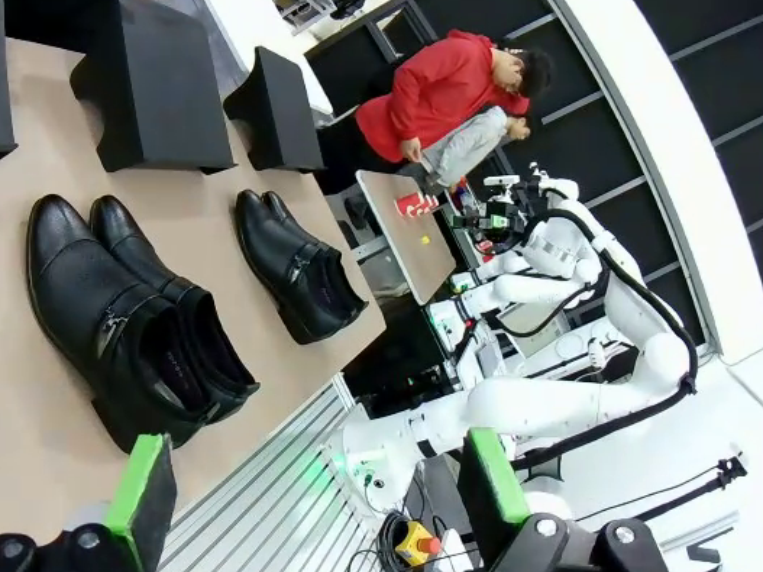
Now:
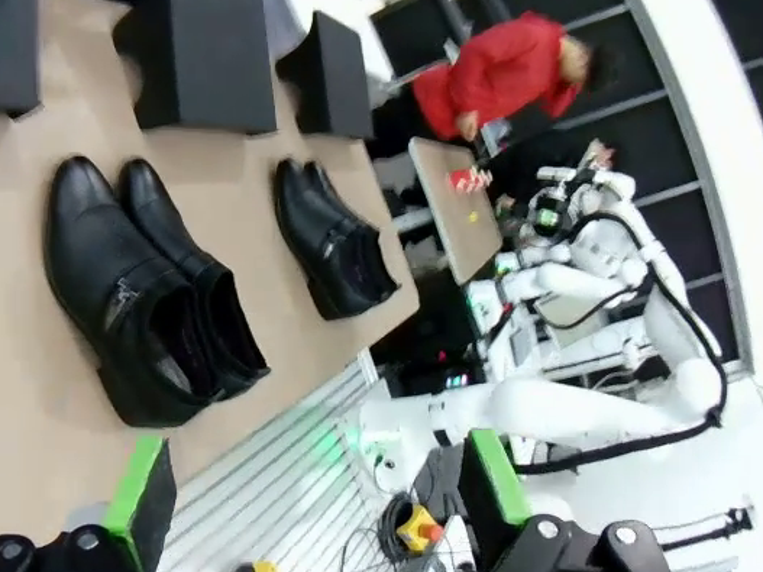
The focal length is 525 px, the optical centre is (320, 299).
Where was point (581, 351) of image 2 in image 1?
[547, 358]
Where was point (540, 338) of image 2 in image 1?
[505, 353]
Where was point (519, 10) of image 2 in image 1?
[446, 30]
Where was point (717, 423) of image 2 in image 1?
[691, 389]
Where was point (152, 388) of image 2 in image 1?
[147, 409]
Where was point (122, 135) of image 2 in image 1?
[89, 175]
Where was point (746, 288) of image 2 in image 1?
[703, 272]
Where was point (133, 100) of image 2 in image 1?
[96, 142]
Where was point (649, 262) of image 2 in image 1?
[602, 252]
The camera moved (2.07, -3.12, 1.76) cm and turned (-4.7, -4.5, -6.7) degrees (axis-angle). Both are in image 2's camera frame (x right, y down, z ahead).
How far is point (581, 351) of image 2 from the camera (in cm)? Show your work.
Same point in image 1: (547, 358)
Lens distortion: too large to triangulate
Depth by eye ≈ 324.6 cm
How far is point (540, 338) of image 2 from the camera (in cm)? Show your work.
Same point in image 1: (505, 353)
Lens distortion: too large to triangulate
Depth by eye ≈ 311.6 cm
